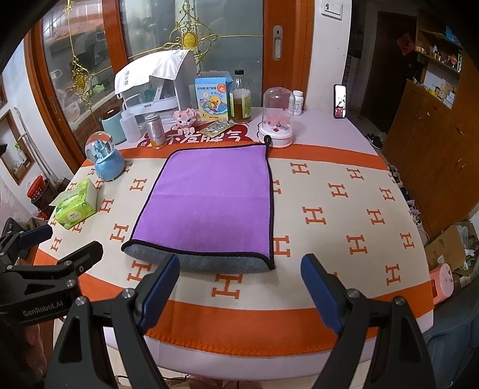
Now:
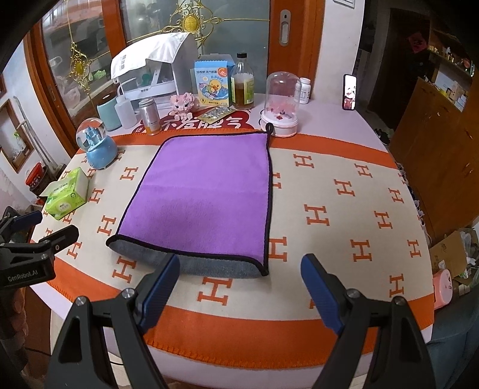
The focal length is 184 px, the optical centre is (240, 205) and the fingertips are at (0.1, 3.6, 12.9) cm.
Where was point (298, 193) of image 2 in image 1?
[296, 197]
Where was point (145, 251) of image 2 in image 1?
[161, 254]
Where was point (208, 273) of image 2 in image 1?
[221, 269]
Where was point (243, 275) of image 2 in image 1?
[252, 270]
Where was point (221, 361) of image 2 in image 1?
[237, 352]
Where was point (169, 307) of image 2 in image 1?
[186, 304]
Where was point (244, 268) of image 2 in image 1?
[254, 263]
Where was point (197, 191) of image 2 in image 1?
[206, 197]
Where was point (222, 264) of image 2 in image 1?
[234, 260]
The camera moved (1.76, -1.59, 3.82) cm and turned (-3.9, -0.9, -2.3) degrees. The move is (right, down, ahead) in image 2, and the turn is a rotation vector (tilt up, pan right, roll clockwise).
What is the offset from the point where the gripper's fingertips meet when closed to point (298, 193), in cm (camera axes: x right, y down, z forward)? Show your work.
Same point in image 1: (296, 197)
Lens distortion: small
Without the rotation = (296, 197) rotated by (3.9, 0.9, 2.3) degrees = (300, 187)
Parallax in y = 187 - 193 = -6 px, too small to triangulate
Estimated depth ≈ 35.7 cm
Right of the camera ≈ 11.7 cm
Down from the camera ≈ -2.5 cm
Offset = (right, down, depth) - fingertips = (11.7, -2.5, 35.7) - (0.1, 3.6, 12.9) = (11.6, -6.1, 22.8) cm
Between the fingers? no
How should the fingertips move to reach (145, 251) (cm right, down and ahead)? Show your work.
Same point in image 1: (161, 254)
Lens distortion: too large to triangulate
Estimated depth ≈ 27.3 cm
Right of the camera ≈ -15.9 cm
Down from the camera ≈ 7.7 cm
Offset = (right, down, depth) - fingertips = (-15.9, 7.7, 27.3) - (0.1, 3.6, 12.9) = (-16.0, 4.1, 14.4) cm
Between the fingers? no
